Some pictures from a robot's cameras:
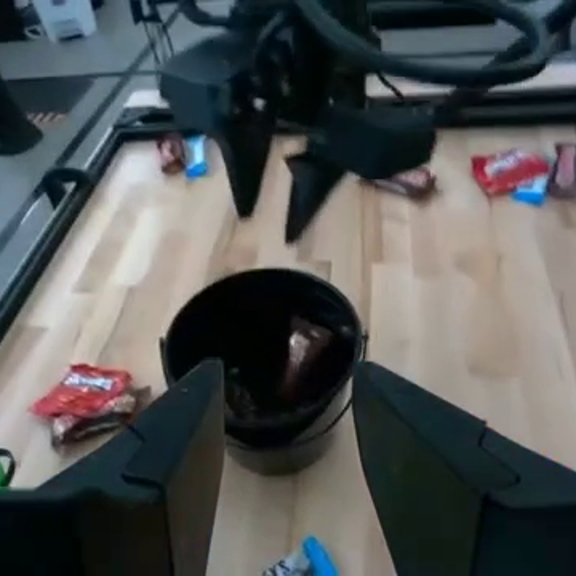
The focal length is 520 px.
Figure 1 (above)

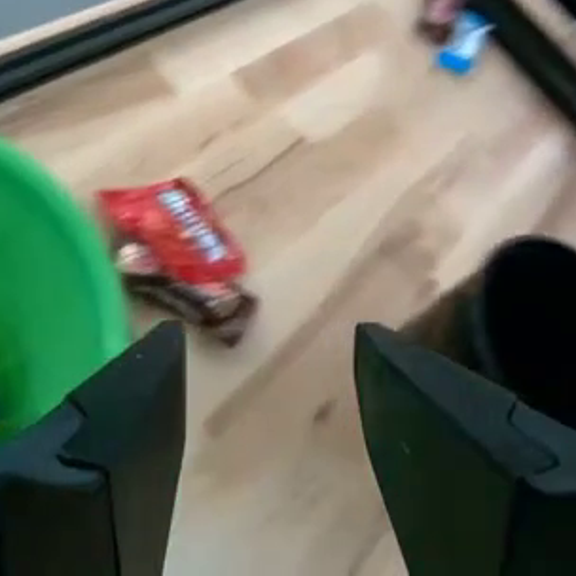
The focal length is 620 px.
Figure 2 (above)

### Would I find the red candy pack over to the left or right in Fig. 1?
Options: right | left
right

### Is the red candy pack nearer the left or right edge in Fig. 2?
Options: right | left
left

